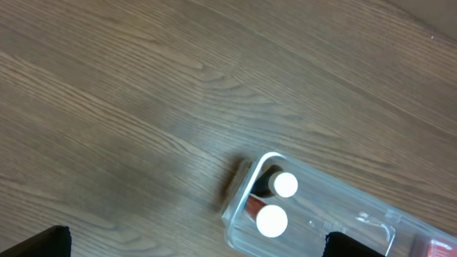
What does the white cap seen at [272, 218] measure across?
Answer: about 3 cm
